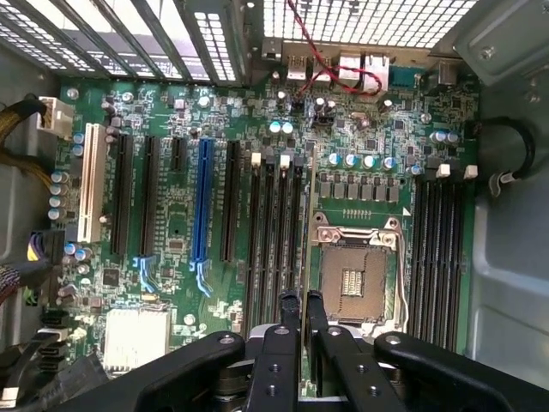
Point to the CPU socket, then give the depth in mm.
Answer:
(356, 275), 253 mm

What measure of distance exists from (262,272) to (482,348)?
16.7 cm

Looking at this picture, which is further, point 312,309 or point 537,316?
point 537,316

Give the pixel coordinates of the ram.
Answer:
(304, 241)

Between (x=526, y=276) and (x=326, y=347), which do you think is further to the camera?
(x=526, y=276)

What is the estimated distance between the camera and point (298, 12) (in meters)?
0.189

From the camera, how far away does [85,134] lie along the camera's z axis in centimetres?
25.2

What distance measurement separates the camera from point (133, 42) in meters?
0.197

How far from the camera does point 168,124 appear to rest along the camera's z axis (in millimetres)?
255

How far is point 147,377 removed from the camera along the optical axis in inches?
3.22

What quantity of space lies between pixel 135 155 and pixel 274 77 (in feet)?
0.388

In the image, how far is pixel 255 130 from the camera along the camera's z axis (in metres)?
0.256

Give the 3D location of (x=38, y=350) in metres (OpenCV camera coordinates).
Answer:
(-0.167, 0.099, 0.236)

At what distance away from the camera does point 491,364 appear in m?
0.228

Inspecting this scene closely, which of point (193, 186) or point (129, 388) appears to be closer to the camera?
point (129, 388)

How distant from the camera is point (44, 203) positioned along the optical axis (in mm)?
249

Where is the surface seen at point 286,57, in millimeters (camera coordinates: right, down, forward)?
(9, -109, 240)

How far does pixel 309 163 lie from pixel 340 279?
0.090 meters

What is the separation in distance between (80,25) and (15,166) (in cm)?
10.8
